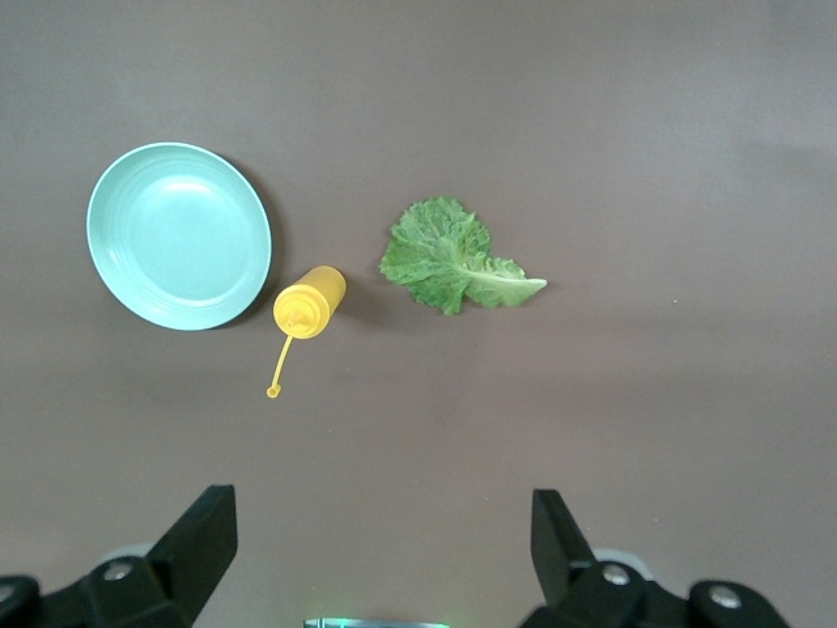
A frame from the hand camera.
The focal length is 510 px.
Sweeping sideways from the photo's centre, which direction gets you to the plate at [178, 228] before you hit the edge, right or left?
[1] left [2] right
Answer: [1] left
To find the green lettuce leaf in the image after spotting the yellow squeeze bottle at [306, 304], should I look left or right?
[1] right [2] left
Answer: [1] right
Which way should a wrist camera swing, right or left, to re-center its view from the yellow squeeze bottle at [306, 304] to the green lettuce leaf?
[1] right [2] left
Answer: [1] right
